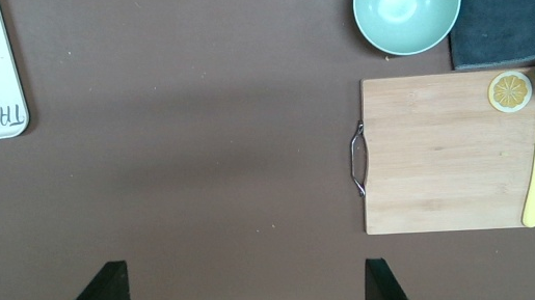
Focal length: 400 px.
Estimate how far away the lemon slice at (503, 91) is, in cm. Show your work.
True size ≈ 5.9 cm
Endpoints: (488, 91), (531, 91)
Size in pixels = 531 - 488 = 43 px
Distance = focal length · true size / size in pixels = 400 · 5.9 / 43 = 54.9 cm
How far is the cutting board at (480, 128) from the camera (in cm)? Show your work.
True size ≈ 23.7 cm
Endpoints: (478, 72), (485, 228)
Size in pixels = √((485 - 478)² + (228 - 72)²) = 156 px
Distance = focal length · true size / size in pixels = 400 · 23.7 / 156 = 60.8 cm
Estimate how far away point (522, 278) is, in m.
0.622
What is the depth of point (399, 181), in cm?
59.2
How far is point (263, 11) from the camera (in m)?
0.561
